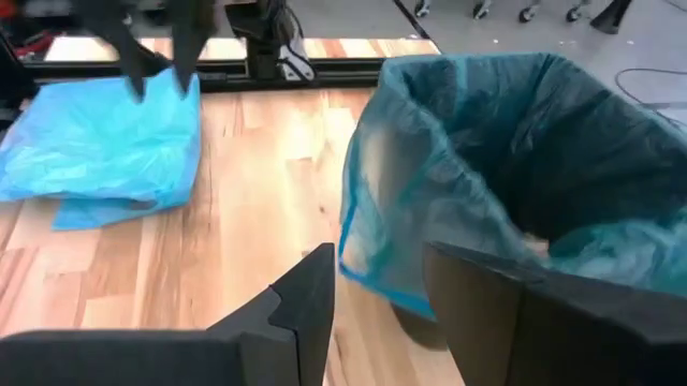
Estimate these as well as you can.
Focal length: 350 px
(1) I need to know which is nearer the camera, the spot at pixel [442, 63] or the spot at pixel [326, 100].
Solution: spot at pixel [442, 63]
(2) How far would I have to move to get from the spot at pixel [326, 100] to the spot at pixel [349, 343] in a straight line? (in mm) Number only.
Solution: 412
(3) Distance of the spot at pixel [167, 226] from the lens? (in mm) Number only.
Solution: 412
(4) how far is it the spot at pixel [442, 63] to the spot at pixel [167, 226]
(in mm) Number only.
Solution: 350
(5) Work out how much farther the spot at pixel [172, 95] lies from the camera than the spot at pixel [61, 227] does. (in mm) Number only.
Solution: 82
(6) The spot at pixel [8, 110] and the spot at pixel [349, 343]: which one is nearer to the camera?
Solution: spot at pixel [349, 343]
